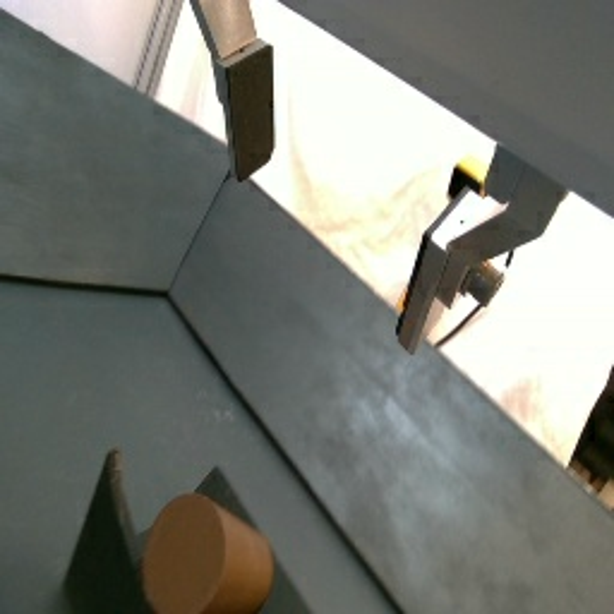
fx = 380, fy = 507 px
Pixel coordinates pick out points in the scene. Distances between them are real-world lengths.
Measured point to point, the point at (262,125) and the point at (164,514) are 6 inches apart.
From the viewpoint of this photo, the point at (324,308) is 19 inches away.
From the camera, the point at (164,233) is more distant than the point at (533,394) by 4 inches.
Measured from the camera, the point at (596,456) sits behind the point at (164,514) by 112 inches.
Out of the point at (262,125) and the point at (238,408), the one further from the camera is the point at (238,408).
